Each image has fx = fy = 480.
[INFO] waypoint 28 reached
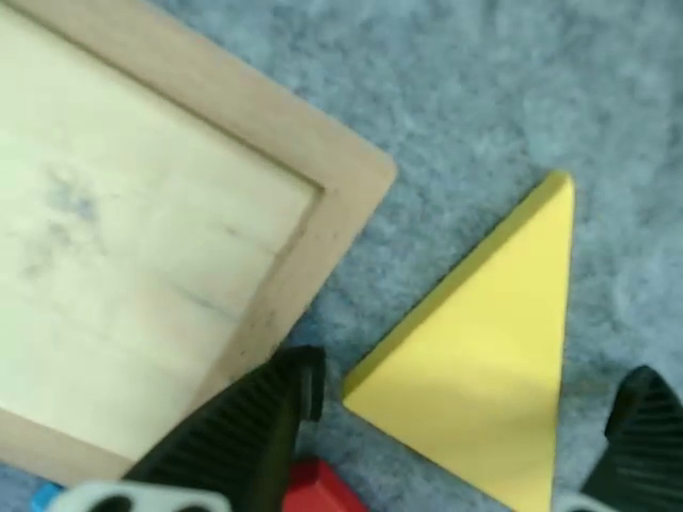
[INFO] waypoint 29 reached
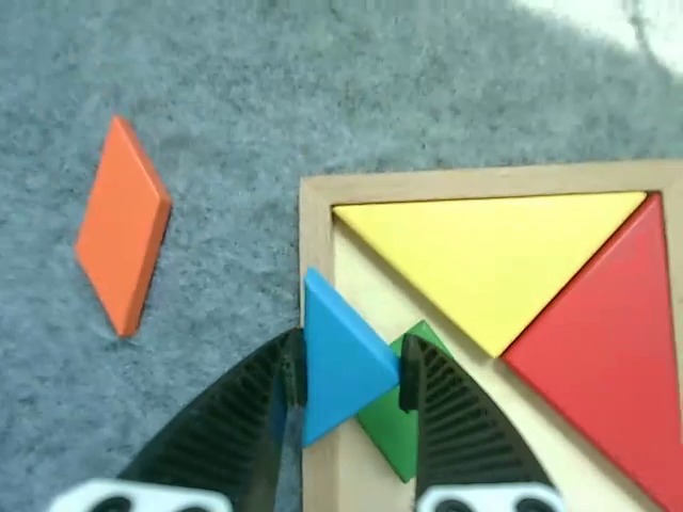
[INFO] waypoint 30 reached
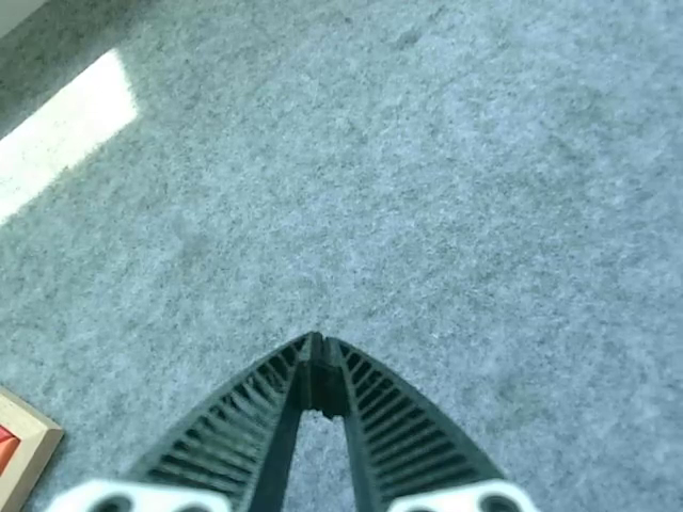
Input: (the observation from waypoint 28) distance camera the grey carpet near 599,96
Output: Approx. 86 mm.
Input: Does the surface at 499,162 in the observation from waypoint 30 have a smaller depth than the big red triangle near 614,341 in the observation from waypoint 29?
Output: No.
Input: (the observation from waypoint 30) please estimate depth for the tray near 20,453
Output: Approx. 186 mm.
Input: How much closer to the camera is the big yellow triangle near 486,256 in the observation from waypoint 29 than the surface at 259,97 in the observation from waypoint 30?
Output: 97 mm.
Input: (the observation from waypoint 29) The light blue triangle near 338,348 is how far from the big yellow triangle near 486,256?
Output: Approx. 56 mm.
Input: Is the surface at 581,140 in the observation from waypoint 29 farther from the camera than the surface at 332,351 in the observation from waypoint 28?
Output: Yes.
